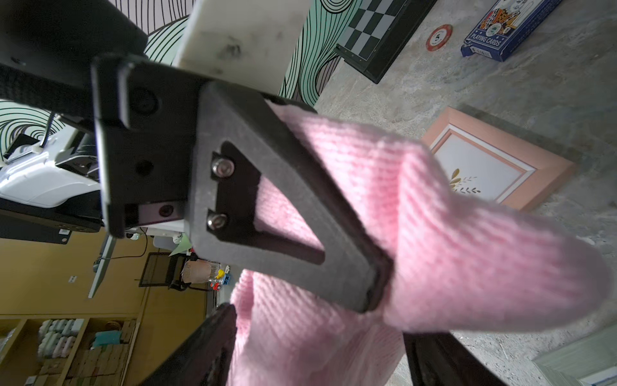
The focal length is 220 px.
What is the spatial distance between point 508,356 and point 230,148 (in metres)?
0.283

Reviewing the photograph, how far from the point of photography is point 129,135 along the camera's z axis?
0.250 ft

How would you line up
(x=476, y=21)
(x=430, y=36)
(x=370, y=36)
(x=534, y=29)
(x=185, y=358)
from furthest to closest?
(x=370, y=36) → (x=430, y=36) → (x=476, y=21) → (x=534, y=29) → (x=185, y=358)

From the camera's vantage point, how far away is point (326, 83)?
0.582 metres

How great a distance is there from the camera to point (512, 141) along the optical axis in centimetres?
22.6

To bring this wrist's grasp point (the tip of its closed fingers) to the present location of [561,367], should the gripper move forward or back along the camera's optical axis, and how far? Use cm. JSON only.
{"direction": "forward", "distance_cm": 7.2}

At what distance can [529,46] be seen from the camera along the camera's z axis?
238 millimetres

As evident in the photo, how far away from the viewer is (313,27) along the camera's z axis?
1.825 ft

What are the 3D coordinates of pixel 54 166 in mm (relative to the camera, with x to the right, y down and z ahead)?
(-197, -18, 165)

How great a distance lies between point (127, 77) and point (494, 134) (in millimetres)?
312

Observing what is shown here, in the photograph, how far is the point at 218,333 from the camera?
8.1 cm

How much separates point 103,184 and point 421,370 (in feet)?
0.441

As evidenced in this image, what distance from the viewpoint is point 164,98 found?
76 mm

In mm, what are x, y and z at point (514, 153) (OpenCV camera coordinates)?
(210, -37, 222)

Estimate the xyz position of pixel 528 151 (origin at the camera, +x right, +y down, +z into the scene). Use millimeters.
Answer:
(217, -36, 214)

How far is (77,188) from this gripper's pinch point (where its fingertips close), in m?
0.219

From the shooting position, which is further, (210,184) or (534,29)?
(534,29)

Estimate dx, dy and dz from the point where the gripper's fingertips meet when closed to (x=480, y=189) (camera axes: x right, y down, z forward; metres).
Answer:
(0.186, -0.052, 0.143)

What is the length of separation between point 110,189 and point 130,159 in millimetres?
13

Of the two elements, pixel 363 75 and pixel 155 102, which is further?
pixel 363 75

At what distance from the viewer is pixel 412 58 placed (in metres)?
0.365

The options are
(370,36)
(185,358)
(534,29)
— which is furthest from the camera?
(370,36)

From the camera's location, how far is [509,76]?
9.61 inches

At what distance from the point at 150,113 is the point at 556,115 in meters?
0.321

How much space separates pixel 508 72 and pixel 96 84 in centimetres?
35.6

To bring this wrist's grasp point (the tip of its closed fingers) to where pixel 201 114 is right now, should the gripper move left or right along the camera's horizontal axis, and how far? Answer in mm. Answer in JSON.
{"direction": "left", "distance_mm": 42}

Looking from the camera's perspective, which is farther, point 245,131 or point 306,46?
point 306,46
